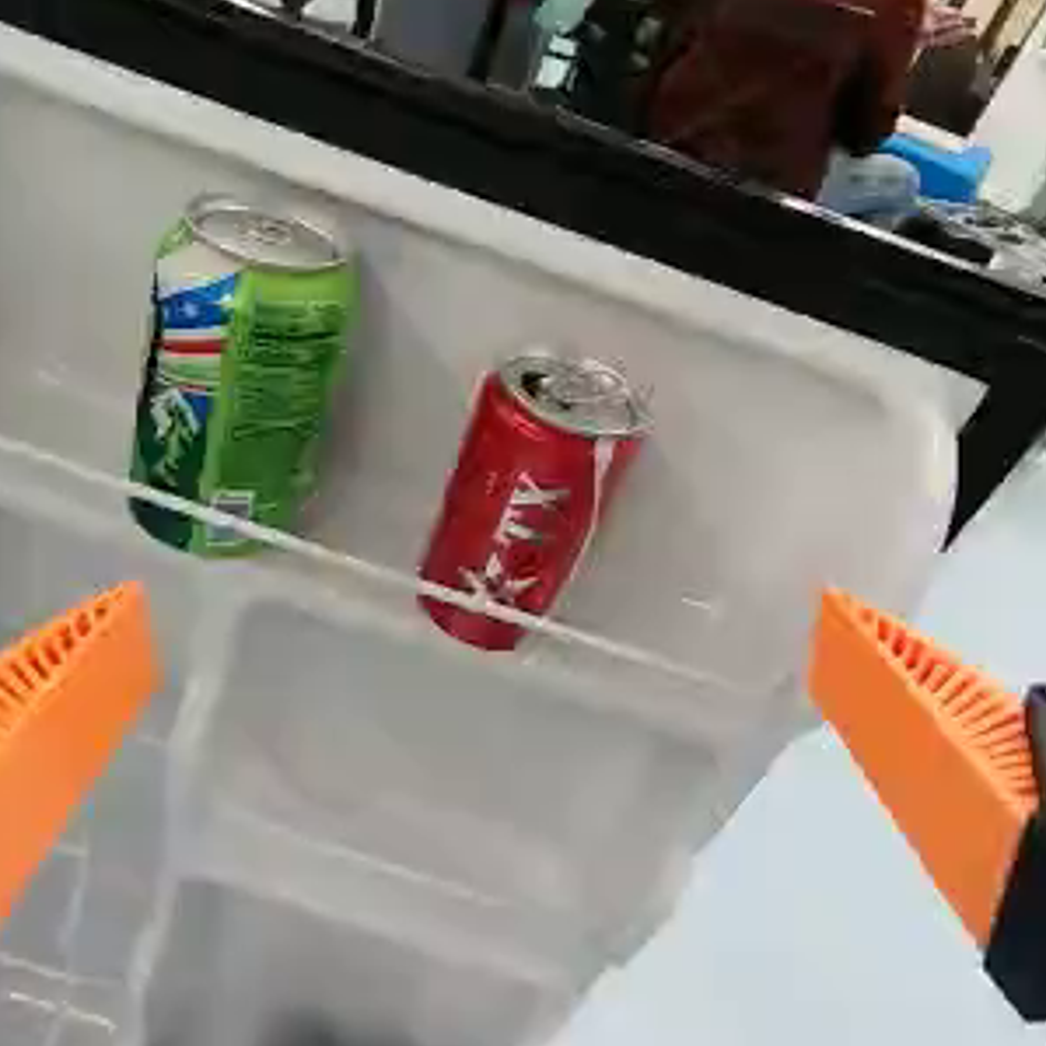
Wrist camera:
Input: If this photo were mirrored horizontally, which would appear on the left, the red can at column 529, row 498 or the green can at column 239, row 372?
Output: the red can
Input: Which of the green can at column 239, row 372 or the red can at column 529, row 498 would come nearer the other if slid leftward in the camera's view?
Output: the red can
